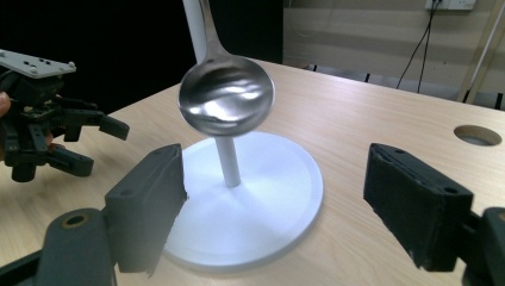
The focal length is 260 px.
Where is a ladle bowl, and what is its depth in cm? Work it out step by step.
Location: (226, 99)
Edges: (179, 95), (273, 95)
Apparent size = 273 - 179 = 94 px
Real size: about 6.8 cm
Depth = focal length * real size / apparent size = 260 * 6.8 / 94 = 18.8 cm
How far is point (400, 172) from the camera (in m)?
0.078
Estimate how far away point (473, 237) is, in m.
0.063
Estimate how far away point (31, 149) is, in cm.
26.0
